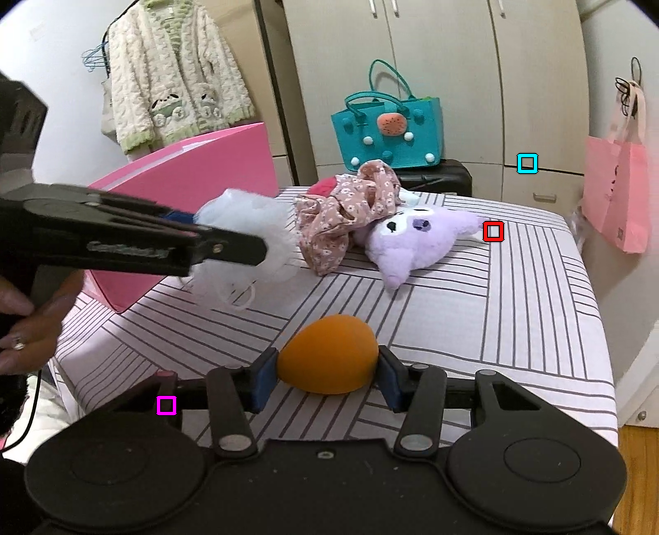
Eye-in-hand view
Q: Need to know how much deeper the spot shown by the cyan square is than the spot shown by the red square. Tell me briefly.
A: 568 mm more distance.
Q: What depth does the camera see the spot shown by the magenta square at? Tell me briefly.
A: 70 mm from the camera.
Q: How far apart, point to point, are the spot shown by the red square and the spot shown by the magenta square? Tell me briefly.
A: Around 292 mm, point to point.
